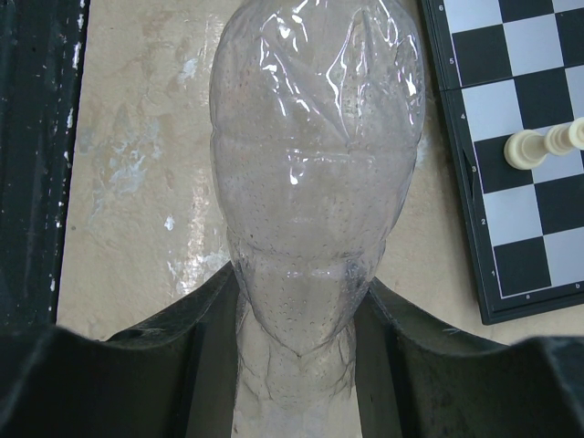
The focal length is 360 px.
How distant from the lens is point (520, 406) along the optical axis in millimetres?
37

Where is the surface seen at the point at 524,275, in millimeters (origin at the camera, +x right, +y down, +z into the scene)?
(151, 34, 239)

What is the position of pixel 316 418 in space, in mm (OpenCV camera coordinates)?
(5, 58, 108)

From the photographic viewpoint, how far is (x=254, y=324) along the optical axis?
101mm

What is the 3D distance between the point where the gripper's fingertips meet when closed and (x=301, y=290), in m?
0.063

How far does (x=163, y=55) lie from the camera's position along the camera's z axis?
0.810ft

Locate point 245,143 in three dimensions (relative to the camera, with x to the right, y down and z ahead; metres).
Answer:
(-0.012, -0.018, 0.079)

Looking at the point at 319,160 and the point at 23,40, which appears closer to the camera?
the point at 319,160

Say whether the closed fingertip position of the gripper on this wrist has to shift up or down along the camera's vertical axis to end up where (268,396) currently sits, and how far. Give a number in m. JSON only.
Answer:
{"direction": "down", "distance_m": 0.032}

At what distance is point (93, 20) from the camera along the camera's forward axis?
24.4 centimetres

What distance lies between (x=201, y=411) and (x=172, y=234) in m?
0.186

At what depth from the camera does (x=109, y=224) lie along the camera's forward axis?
248 mm

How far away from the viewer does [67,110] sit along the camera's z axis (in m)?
0.242

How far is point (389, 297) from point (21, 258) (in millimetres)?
258

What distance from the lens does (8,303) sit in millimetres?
242

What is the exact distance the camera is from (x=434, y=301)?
257mm

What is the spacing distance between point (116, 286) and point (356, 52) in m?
0.237

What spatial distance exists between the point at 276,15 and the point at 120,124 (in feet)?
0.694

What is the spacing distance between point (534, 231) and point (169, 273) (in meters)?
0.250

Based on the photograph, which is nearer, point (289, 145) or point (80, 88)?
point (289, 145)

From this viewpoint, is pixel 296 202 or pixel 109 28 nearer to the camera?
pixel 296 202

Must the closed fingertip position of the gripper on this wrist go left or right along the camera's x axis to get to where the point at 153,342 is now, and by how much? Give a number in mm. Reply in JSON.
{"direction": "left", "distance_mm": 25}

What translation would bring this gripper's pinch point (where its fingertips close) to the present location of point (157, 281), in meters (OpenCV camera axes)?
(-0.098, 0.022, 0.101)

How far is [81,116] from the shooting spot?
0.246 m

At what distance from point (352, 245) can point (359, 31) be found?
4.7cm
